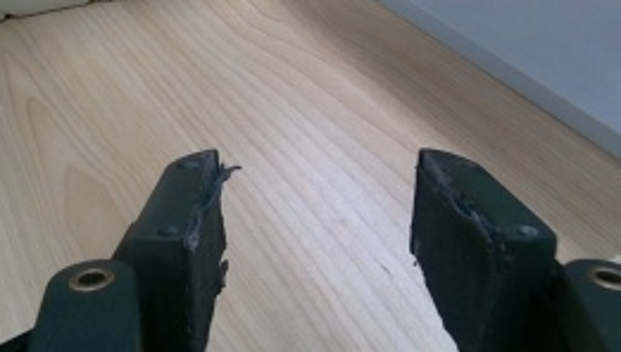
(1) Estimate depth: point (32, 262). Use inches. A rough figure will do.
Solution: Its depth is about 8 in.
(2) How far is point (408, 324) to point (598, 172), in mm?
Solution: They're about 95 mm apart.
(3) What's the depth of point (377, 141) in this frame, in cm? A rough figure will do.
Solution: Somewhere near 22 cm.
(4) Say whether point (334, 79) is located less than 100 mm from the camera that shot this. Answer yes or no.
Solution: No
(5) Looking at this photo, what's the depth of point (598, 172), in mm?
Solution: Maybe 204 mm.
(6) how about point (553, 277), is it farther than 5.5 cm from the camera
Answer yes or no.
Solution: Yes
